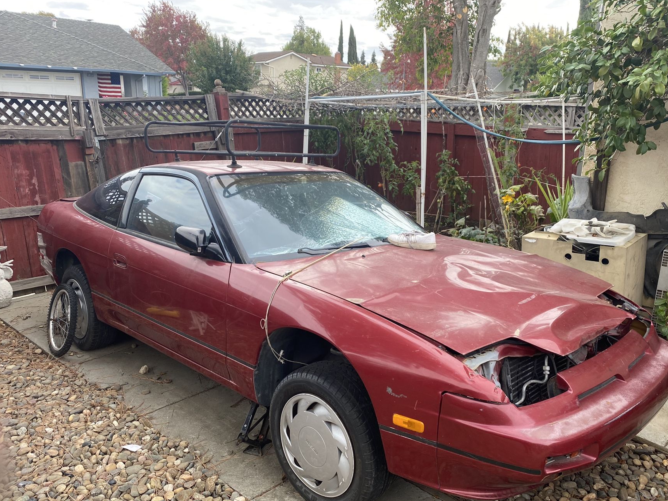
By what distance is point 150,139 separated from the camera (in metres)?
7.87

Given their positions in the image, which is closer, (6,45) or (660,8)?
(660,8)

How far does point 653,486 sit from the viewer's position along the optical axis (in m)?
2.71

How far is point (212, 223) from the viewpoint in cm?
318

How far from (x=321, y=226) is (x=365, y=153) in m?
5.18

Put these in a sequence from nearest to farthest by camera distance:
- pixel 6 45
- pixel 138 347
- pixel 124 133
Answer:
pixel 138 347
pixel 124 133
pixel 6 45

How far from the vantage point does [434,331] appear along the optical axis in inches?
86.4

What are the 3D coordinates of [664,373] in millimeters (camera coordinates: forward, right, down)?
(2466, 1550, 577)

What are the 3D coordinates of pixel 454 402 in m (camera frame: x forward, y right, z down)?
(1.99, 0.45, 0.57)

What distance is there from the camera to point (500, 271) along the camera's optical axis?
2.95 metres

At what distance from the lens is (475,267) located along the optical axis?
118 inches

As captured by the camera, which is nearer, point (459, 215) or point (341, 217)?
point (341, 217)

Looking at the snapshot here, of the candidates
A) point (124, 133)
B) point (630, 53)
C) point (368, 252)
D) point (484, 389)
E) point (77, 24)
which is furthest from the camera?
point (77, 24)

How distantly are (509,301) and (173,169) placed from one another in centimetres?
242

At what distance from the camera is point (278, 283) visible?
2707 mm

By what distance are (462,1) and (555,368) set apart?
45.6 ft

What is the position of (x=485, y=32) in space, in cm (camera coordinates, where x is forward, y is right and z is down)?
(1280, 363, -521)

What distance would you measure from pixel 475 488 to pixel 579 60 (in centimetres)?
331

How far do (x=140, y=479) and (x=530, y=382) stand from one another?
2.10 m

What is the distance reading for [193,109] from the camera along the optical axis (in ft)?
27.0

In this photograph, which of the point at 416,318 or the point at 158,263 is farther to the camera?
the point at 158,263

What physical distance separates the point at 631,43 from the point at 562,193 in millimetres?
2190

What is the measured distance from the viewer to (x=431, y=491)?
2.69m
